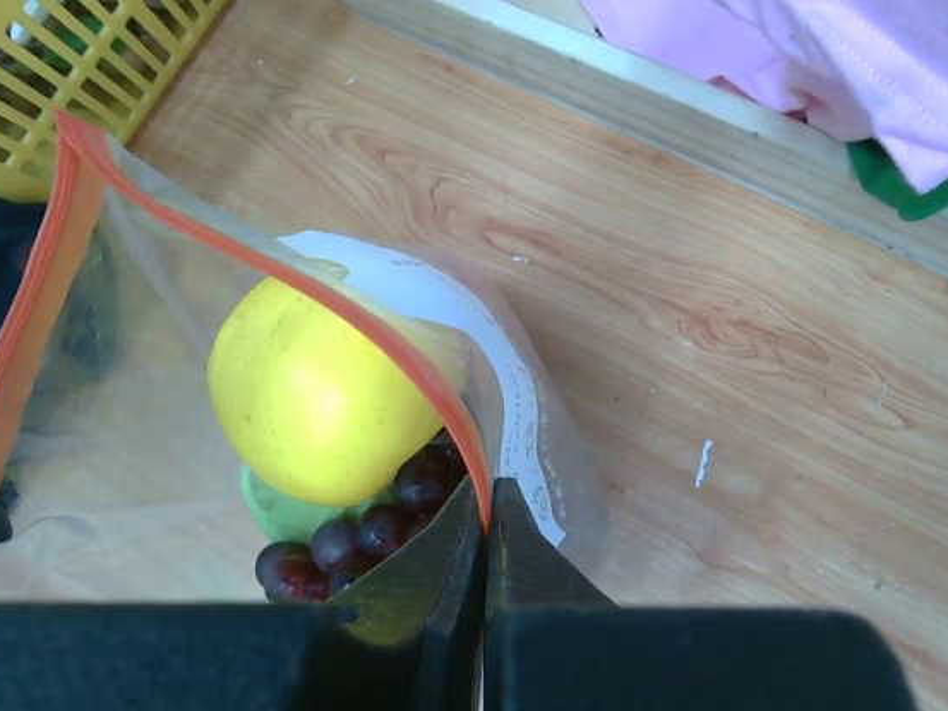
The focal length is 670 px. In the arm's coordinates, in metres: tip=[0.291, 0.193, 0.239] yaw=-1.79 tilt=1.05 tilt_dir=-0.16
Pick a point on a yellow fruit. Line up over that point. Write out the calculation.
Yellow fruit: pixel (324, 418)
Spot straight below the gripper: (552, 514)
Error right in the picture ≈ -0.053 m
Error up in the picture ≈ 0.023 m
Picture right, in the arm's axes = (cos(yaw), sin(yaw)) = (cos(-1.79), sin(-1.79)) = (-0.217, -0.976)
Picture up, in the arm's axes = (-sin(yaw), cos(yaw)) = (0.976, -0.217)
Move = error right × picture right + error up × picture up = -0.053 × (-0.217, -0.976) + 0.023 × (0.976, -0.217) = (0.034, 0.047) m
New position = tip + move = (0.291, 0.193) + (0.034, 0.047) = (0.325, 0.240) m
Length of the move = √(0.034² + 0.047²) = 0.058 m
Lined up already (within 0.02 m)? 0.058 ≥ 0.02, so no
